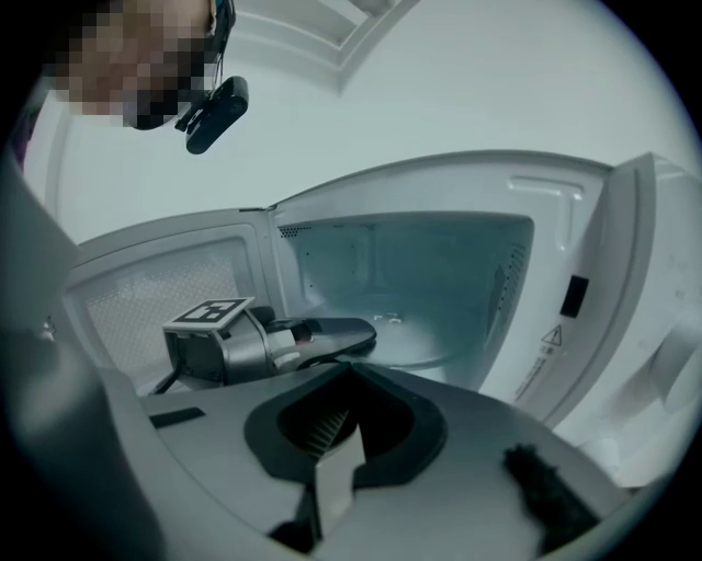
**Question:** Please compare the surface at (x=393, y=273) and the surface at (x=436, y=210) and say which is nearer to the camera.
(A) the surface at (x=436, y=210) (B) the surface at (x=393, y=273)
**Answer:** (A) the surface at (x=436, y=210)

**Question:** Please compare the surface at (x=371, y=226) and the surface at (x=433, y=173) and say which is nearer to the camera.
(A) the surface at (x=371, y=226) (B) the surface at (x=433, y=173)
**Answer:** (B) the surface at (x=433, y=173)

**Question:** Please compare the surface at (x=422, y=391) and the surface at (x=216, y=340) and say which is nearer to the camera.
(A) the surface at (x=422, y=391) (B) the surface at (x=216, y=340)
**Answer:** (A) the surface at (x=422, y=391)

**Question:** In the actual world, the surface at (x=436, y=210) is how far from the surface at (x=422, y=391)?
(A) 5 cm (B) 10 cm
**Answer:** (B) 10 cm

**Question:** Give the 3D distance separating the surface at (x=393, y=191) and the surface at (x=433, y=173). No need to be exact.
**Answer:** 3 cm

